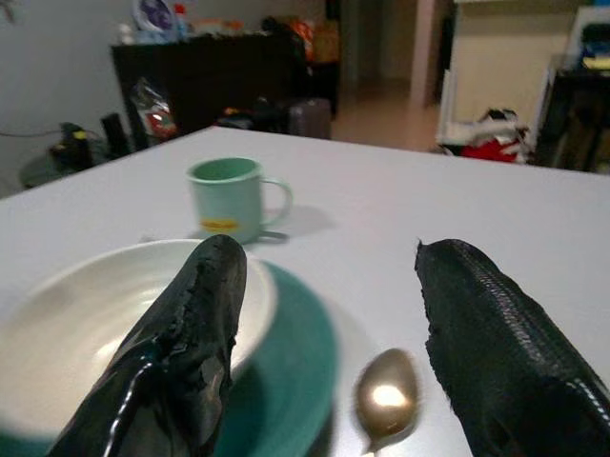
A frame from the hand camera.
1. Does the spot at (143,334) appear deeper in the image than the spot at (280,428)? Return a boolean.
False
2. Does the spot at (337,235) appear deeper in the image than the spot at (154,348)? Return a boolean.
True
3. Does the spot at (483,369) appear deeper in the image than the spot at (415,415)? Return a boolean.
False
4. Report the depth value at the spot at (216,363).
About 7.1 centimetres.
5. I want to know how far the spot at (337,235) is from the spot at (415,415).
About 22.6 centimetres.
